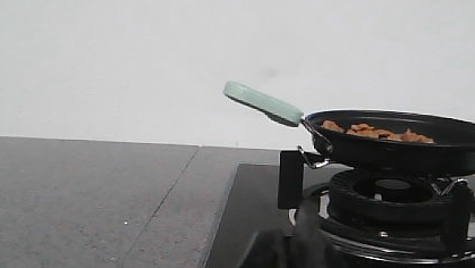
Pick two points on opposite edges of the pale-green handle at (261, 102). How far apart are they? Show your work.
Actual size ≈ 6.3 cm
Edge pixels: (225, 87), (302, 121)
Size in pixels = √((302 − 225)² + (121 − 87)²) = 84 px
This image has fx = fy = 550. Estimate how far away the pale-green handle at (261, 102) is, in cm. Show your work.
Depth = focal length × actual size ÷ size in pixels = 550 × 6.3 ÷ 84 = 41.2 cm
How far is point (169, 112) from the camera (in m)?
0.736
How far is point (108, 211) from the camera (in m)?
0.493
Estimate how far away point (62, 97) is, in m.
0.726
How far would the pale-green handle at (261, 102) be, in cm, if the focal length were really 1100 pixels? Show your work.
Depth = focal length × actual size ÷ size in pixels = 1100 × 6.3 ÷ 84 = 82.5 cm
